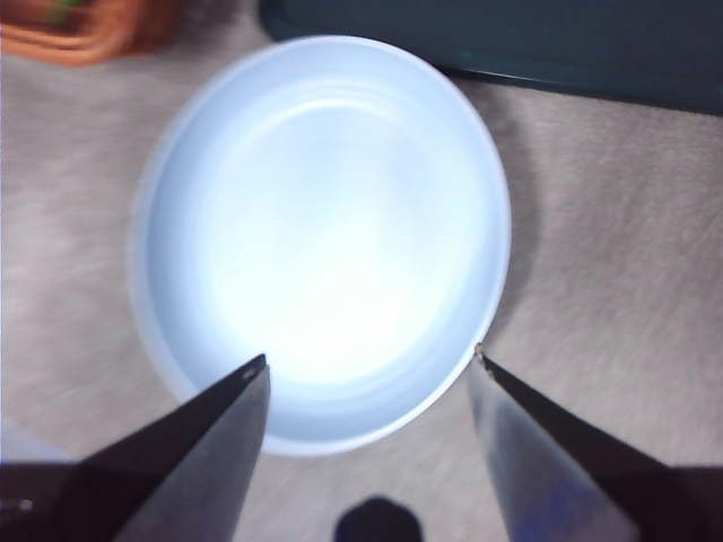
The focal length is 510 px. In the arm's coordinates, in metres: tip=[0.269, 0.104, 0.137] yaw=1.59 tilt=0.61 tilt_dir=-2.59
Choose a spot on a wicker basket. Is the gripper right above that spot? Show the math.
Wicker basket: pixel (98, 31)
Spot straight below the gripper: (449, 370)
Gap right in the image ≈ -0.166 m
Gap up in the image ≈ 0.164 m
Image right, in the arm's axes = (cos(yaw), sin(yaw)) = (cos(1.59), sin(1.59)) = (-0.019, 1.000)
Image up, in the arm's axes = (-sin(yaw), cos(yaw)) = (-1.000, -0.019)
Move = gap right · image right + gap up · image up = -0.166 · (-0.019, 1.000) + 0.164 · (-1.000, -0.019) = (-0.161, -0.169) m
New position = tip + move = (0.269, 0.104) + (-0.161, -0.169) = (0.108, -0.065) m
Distance to move = √((-0.161)² + (-0.169)²) = 0.233 m
Lined up (within 0.02 m)? 0.233 ≥ 0.02, so no
